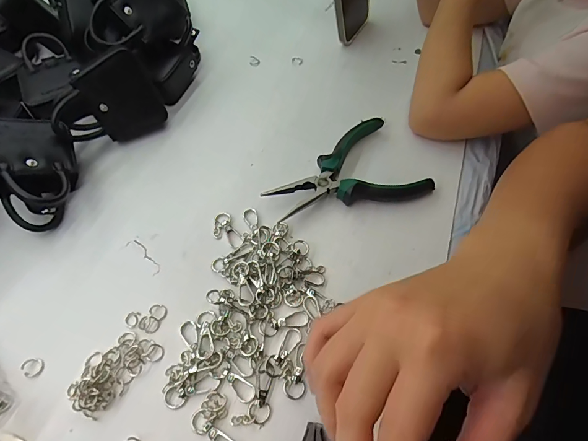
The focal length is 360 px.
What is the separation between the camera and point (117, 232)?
0.326m

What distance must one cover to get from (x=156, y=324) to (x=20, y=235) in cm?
15.2

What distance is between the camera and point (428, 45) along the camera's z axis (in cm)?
38.1

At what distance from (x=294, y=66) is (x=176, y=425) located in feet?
1.309

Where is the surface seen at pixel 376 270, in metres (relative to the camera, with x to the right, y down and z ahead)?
(0.071, 0.043, 0.313)

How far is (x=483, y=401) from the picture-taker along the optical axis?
15.5cm

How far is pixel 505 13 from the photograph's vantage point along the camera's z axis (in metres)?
0.457

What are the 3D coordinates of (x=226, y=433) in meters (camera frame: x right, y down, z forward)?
(-0.046, 0.145, 0.247)

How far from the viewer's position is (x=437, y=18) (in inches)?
16.28

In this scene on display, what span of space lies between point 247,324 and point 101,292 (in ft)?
0.414

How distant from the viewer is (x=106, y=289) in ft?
0.988

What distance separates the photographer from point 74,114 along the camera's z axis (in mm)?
372

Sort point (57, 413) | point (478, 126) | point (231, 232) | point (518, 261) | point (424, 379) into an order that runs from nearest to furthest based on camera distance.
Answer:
point (424, 379) → point (518, 261) → point (57, 413) → point (231, 232) → point (478, 126)

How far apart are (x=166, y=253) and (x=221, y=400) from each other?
0.130 metres

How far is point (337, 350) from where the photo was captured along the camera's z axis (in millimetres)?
179

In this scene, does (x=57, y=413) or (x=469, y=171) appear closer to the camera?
(x=57, y=413)

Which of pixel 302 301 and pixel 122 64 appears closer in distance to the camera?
pixel 302 301

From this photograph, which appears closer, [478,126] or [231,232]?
[231,232]

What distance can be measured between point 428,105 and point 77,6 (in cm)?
37.0

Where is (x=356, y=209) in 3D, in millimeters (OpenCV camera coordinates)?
(59, -10, 340)

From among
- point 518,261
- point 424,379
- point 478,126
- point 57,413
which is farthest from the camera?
point 478,126

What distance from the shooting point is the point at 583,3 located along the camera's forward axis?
0.360 meters
